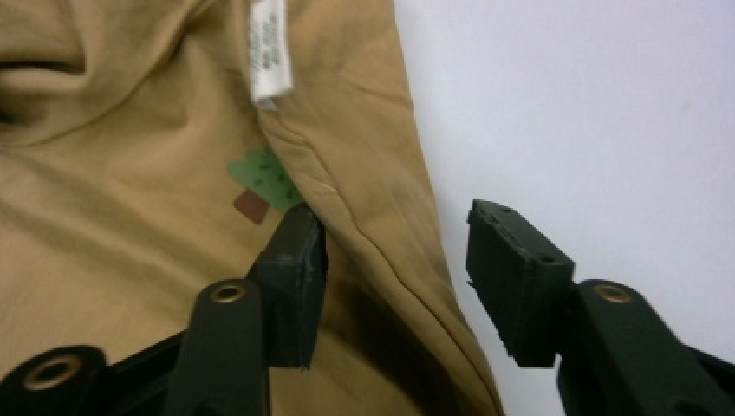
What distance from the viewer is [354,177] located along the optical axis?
9.8 centimetres

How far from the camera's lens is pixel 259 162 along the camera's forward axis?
5.14 inches

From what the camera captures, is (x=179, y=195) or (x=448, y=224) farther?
(x=448, y=224)

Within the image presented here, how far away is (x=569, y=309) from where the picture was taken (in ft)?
0.230

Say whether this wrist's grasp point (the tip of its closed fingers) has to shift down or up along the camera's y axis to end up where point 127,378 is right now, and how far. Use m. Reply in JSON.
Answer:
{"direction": "down", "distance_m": 0.019}

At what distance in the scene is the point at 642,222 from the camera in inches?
6.09

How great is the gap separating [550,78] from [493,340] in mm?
123

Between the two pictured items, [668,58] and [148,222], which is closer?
[148,222]

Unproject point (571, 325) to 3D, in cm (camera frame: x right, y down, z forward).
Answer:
(3.8, 2.2, 6.9)

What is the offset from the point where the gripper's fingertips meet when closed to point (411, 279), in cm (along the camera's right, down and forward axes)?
(0.2, 1.1, -2.2)

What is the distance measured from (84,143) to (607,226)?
197 millimetres

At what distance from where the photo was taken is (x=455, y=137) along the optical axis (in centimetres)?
15.7

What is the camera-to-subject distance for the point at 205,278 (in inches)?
4.33

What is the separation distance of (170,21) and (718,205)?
236 mm

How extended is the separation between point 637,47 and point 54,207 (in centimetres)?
25.6

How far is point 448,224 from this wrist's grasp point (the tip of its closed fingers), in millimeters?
38

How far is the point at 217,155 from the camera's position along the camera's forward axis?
0.129 m

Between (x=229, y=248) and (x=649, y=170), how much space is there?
0.575 feet

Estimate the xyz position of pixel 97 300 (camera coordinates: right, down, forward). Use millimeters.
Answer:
(-74, 26, 103)

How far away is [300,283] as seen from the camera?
7.0cm

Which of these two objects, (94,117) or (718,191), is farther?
(718,191)

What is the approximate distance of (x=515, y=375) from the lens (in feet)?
0.420

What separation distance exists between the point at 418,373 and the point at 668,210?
0.443ft

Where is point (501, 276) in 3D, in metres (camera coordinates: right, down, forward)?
(0.029, 0.015, 0.081)

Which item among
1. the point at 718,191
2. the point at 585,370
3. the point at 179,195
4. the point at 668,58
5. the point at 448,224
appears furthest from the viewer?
the point at 668,58

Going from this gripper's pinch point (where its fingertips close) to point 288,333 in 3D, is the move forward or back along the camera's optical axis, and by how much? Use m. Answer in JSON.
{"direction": "back", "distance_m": 0.044}

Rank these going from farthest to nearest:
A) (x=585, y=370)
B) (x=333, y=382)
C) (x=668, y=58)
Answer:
(x=668, y=58)
(x=333, y=382)
(x=585, y=370)
